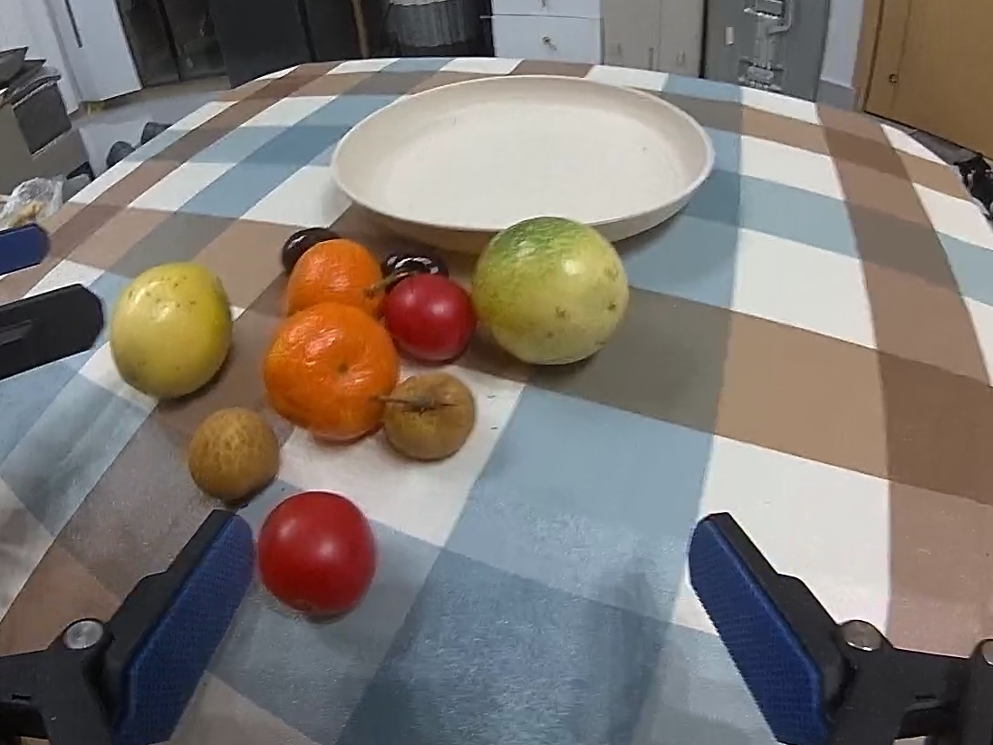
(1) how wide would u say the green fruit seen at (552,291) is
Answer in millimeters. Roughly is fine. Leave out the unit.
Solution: 57
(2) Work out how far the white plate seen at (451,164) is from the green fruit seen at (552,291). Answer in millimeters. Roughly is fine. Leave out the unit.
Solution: 204
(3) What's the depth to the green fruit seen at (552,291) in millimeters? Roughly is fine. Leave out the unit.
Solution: 192
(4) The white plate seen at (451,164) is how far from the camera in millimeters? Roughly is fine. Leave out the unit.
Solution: 359
